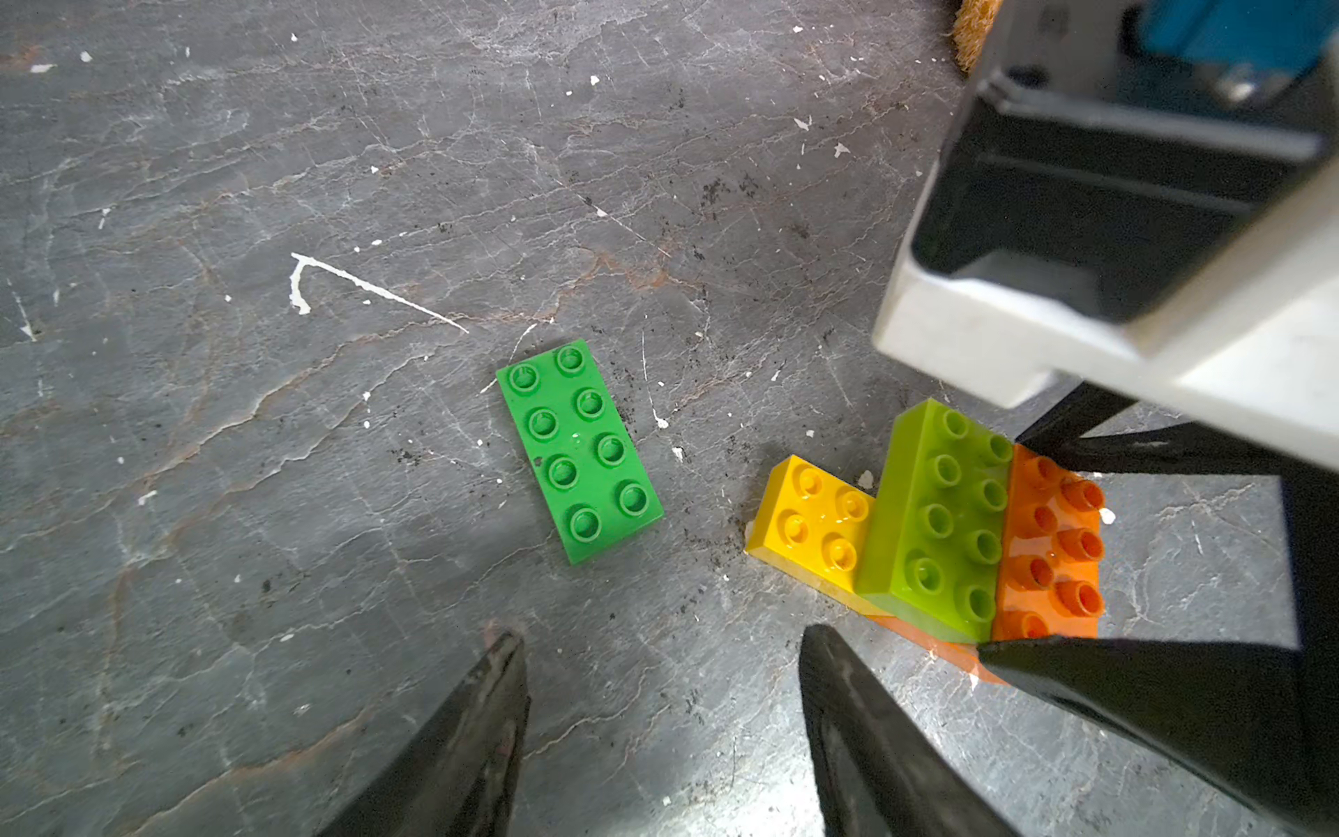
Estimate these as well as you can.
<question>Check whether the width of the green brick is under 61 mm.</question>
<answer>yes</answer>
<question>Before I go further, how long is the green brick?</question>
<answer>63 mm</answer>
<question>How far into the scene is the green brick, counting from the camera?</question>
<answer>150 mm</answer>
